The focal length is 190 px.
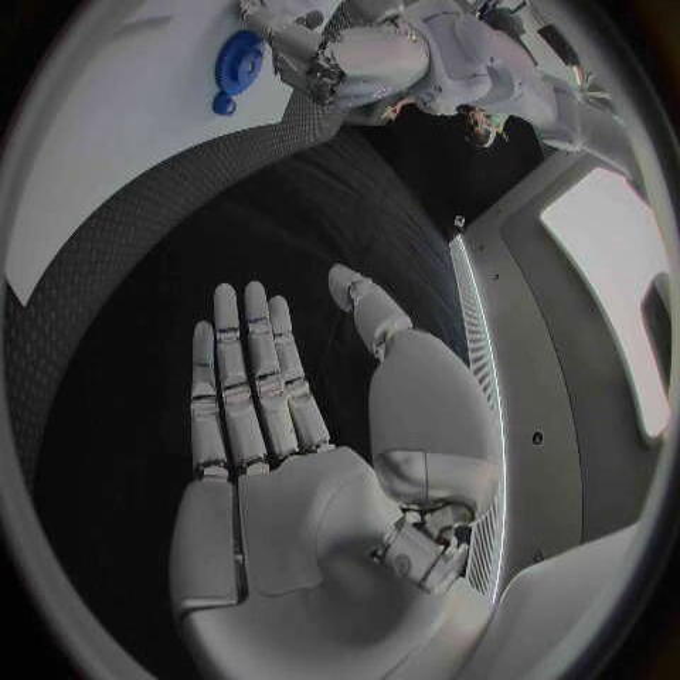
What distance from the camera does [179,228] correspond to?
0.185 m

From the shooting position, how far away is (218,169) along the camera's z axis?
19.5 cm
